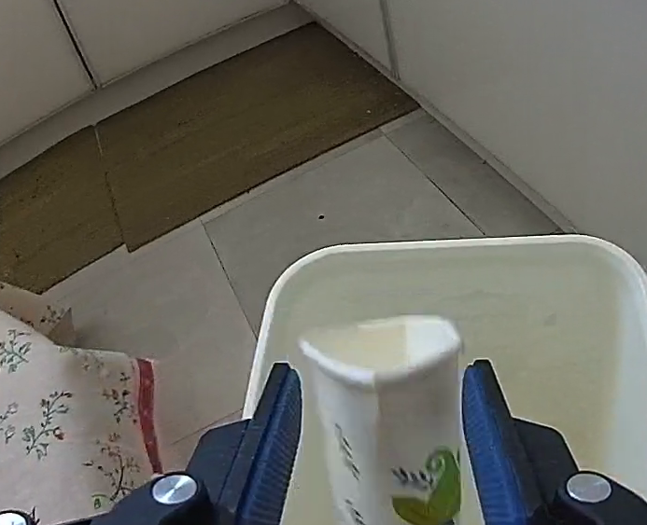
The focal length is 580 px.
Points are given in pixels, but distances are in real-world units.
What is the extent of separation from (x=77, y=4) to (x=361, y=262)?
79.7 centimetres

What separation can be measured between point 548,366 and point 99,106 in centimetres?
93.3

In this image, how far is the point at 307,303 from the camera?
36.1cm

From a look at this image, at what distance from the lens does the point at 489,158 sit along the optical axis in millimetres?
726

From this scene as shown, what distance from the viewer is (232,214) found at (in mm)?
798

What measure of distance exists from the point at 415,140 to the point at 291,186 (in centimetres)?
19.1

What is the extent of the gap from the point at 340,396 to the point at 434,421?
0.022 metres

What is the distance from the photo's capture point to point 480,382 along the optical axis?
11.0 cm

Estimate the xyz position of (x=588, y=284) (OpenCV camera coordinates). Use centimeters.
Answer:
(16.3, 1.5, 33.0)

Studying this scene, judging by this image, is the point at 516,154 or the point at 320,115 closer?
the point at 516,154

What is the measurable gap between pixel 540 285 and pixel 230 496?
30.7cm

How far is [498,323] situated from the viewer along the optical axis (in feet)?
1.253

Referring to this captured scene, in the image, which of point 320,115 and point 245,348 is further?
point 320,115

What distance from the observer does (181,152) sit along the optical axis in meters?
0.918

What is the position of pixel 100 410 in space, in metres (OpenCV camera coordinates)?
(-0.155, 0.102, 0.367)

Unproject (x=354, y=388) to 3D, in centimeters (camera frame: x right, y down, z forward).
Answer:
(0.6, 2.8, 12.4)

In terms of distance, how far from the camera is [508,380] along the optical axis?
43.4cm

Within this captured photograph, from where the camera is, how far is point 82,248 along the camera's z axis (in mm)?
829

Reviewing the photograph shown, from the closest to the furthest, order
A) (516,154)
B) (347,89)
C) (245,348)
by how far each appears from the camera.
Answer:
(516,154)
(245,348)
(347,89)

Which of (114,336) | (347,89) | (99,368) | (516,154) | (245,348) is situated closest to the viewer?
(99,368)

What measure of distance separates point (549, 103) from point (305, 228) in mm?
369

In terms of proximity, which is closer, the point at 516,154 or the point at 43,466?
the point at 43,466

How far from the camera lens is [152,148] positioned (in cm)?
94.4
